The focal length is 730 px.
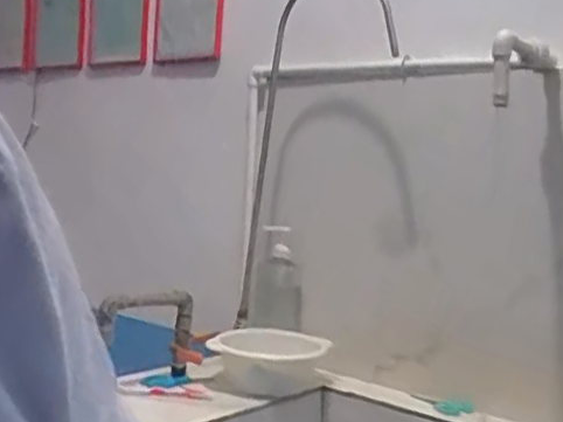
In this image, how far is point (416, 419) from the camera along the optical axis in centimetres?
127.1

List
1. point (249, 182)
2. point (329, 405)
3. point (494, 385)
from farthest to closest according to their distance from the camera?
point (249, 182)
point (329, 405)
point (494, 385)

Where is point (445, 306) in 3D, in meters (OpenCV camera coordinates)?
(0.300, 0.175, 1.330)

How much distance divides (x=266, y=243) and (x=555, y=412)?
646 millimetres

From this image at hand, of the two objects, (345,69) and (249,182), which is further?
(249,182)

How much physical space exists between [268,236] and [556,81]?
0.663 metres

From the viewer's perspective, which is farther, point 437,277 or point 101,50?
point 101,50

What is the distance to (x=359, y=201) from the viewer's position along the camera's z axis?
4.719 feet

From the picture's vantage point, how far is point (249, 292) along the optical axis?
148.0 centimetres

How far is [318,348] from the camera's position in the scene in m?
1.431

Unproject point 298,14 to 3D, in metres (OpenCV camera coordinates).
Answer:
(0.038, -0.440, 1.627)

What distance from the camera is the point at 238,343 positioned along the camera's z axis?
1.362 m

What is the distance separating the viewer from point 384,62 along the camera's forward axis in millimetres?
1385

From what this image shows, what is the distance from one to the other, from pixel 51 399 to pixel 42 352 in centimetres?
1.6

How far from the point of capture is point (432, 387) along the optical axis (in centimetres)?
132.5

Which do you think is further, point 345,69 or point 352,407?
point 345,69

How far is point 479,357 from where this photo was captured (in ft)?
4.205

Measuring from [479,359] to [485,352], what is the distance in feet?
0.053

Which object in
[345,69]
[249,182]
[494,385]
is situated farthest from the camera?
[249,182]

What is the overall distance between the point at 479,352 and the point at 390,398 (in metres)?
0.178

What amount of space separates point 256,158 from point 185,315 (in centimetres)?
44.5

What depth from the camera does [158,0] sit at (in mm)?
1817

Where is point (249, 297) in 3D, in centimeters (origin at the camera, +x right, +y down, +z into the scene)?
(-6.4, 17.4, 148.5)
